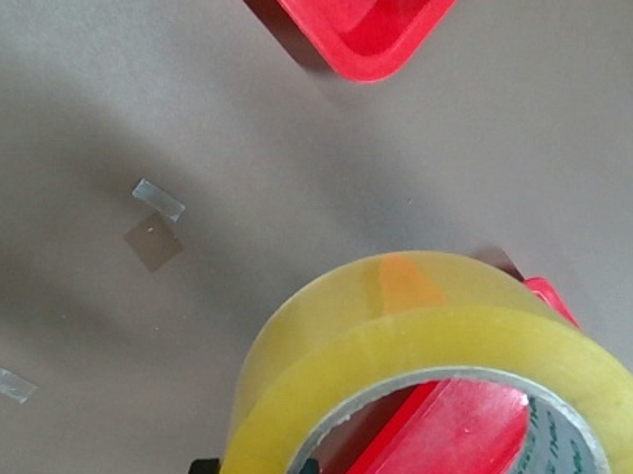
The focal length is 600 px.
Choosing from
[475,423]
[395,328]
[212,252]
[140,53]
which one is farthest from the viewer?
[475,423]

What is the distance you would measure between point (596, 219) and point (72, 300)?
0.472 metres

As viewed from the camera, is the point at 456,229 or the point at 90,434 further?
the point at 456,229

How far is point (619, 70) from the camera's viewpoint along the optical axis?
0.509m

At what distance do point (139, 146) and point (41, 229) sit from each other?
66 millimetres

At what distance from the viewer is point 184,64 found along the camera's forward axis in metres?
0.313

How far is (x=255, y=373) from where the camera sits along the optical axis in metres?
0.148

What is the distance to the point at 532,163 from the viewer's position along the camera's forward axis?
495 millimetres

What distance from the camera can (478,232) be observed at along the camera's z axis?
1.609 ft

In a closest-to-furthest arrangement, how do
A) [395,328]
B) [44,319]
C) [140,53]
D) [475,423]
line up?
1. [395,328]
2. [140,53]
3. [44,319]
4. [475,423]

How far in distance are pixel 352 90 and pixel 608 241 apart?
1.191 feet

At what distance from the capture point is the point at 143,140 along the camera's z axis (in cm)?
31.6

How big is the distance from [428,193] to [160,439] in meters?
0.255

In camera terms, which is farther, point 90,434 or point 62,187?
point 90,434

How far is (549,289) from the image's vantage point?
54.5cm

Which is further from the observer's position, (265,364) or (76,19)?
(76,19)

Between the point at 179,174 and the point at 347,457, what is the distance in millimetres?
306

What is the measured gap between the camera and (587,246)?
23.01 inches

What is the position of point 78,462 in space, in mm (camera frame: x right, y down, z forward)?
(-151, 143, 370)

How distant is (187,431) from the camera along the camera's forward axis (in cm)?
40.7

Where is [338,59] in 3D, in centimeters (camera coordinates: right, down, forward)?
(1.1, -9.4, 32.7)

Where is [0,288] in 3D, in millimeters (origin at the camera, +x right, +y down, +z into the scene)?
(-164, 27, 304)

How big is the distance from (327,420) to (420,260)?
5.3 centimetres
